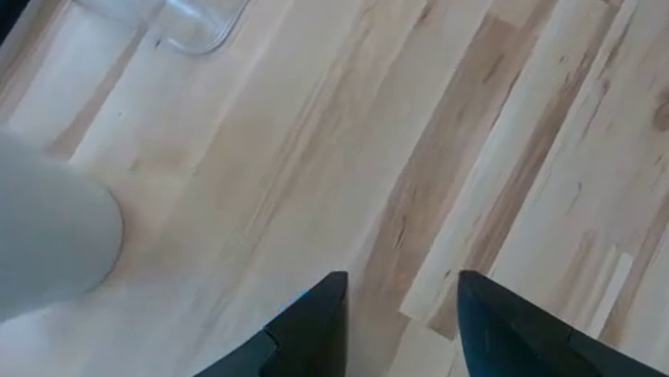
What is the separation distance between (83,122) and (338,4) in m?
0.212

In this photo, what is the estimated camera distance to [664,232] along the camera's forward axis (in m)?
0.309

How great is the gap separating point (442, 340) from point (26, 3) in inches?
16.03

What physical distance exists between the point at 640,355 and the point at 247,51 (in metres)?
0.360

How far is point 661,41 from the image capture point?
33.3 cm

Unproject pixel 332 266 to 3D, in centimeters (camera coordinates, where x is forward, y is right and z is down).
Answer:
(32.6, -0.1, 5.6)

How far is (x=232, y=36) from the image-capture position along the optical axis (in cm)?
36.2

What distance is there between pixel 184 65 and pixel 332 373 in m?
0.327

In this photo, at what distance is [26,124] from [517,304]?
39.3 centimetres

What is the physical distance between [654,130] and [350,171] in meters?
0.226

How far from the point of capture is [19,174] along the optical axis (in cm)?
22.9

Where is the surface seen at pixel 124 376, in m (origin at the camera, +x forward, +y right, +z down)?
(0.326, -0.148, 0.133)

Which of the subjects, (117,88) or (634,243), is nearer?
(634,243)

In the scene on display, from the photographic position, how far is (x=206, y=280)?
1.091 feet

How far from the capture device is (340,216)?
1.088 feet

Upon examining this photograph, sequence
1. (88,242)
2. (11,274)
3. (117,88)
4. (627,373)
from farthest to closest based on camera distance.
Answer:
(117,88) > (88,242) > (11,274) > (627,373)

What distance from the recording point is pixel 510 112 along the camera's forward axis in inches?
13.13

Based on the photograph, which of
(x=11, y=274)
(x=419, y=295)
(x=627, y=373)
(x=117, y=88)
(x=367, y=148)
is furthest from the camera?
(x=117, y=88)

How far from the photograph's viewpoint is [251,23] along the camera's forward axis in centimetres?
36.2

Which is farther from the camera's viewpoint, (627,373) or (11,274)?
(11,274)

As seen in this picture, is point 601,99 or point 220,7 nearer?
point 601,99

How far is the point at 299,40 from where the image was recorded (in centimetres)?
35.7

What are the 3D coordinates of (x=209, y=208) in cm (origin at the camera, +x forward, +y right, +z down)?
(34.1, -9.0, 1.5)
